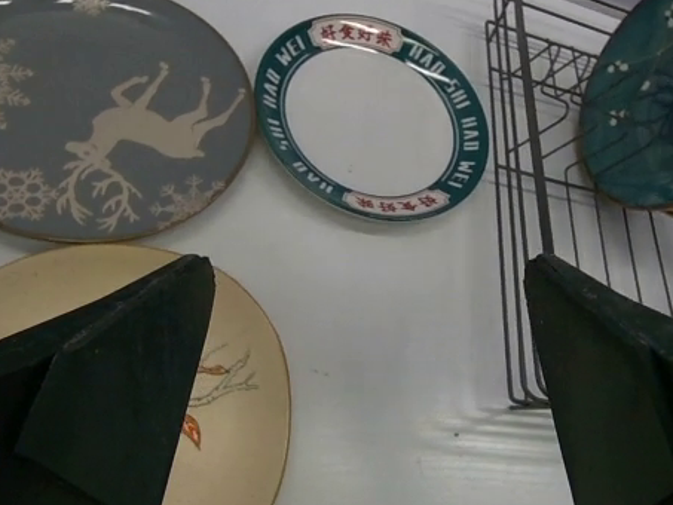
From the fingertips, the distance to the grey round deer-patterned plate at (85, 113) comes to 329 millimeters.
From the fingertips, the distance to the wooden plate at (233, 446) comes to 246 millimeters.
